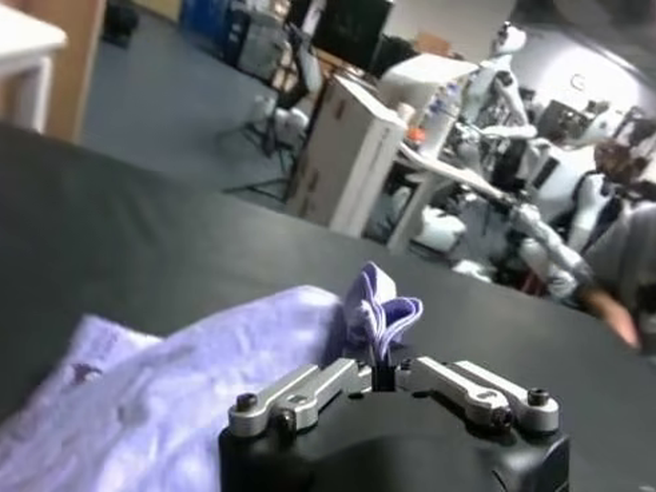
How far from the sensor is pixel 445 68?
96.85 inches

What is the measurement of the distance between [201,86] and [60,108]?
103.37 inches

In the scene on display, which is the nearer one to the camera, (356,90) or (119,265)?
(119,265)

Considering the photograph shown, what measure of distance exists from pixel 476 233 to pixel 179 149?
2565 mm

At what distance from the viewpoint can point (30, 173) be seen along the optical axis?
18.75 inches

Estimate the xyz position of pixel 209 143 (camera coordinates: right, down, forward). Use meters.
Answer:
(-0.826, -0.714, 3.144)

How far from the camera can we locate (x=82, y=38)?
1.775 meters

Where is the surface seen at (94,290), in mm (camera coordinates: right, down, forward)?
(-189, 36, 371)

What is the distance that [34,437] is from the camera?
248mm

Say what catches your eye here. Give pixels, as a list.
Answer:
- shirt (378, 321)

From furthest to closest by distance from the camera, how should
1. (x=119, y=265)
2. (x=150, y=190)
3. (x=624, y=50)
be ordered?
(x=624, y=50) > (x=150, y=190) > (x=119, y=265)

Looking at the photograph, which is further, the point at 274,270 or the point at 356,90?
the point at 356,90

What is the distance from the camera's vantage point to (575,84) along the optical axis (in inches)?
238.22

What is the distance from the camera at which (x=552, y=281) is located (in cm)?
209.2

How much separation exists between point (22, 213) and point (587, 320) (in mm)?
865

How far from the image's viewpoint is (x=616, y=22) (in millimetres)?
5614

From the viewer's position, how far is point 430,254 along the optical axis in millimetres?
3063

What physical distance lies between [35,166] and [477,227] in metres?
3.956
